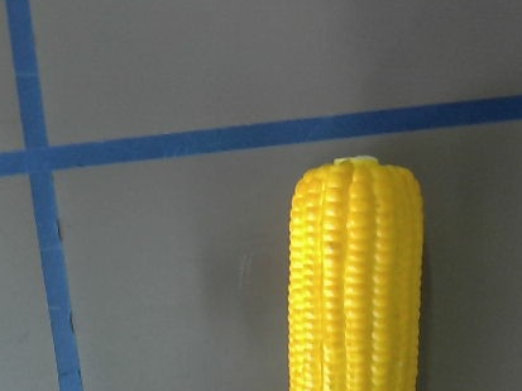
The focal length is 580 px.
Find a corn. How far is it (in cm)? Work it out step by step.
Location: (355, 217)
Endpoints: (289, 372), (414, 374)
Size in pixels = √((414 − 289)² + (374 − 372)²) = 125 px
Physical size ≈ 4.7 cm
Depth = focal length × physical size ÷ size in pixels = 580 × 4.7 ÷ 125 = 21.8 cm
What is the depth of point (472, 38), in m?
0.235
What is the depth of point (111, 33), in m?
0.236
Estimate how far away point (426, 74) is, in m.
0.237
